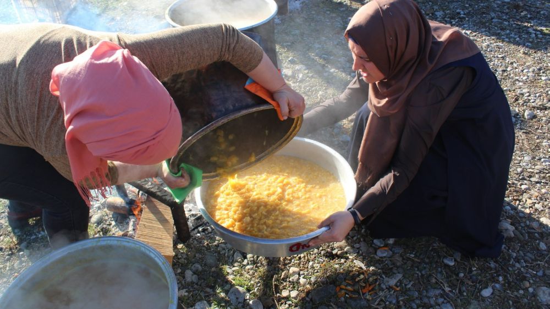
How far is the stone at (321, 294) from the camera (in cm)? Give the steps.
Edges: (310, 298), (335, 289)
Actual span ~ 18.7 cm
Span in pixels = sqrt((335 - 310)**2 + (298 - 289)**2) = 27 px
Focal length ~ 370 px
Depth = focal length * actual span / span in pixels = 370 * 18.7 / 27 = 256.3 cm
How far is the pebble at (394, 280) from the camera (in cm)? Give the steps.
Edges: (384, 283), (402, 276)
Actual span ~ 14.2 cm
Span in pixels = sqrt((402 - 384)**2 + (283 - 276)**2) = 19 px
Depth = focal length * actual span / span in pixels = 370 * 14.2 / 19 = 276.5 cm
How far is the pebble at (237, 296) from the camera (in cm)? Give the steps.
Edges: (237, 286), (237, 307)
Actual span ~ 14.7 cm
Span in pixels = 307 - 286 = 21 px
Depth = focal length * actual span / span in pixels = 370 * 14.7 / 21 = 259.0 cm
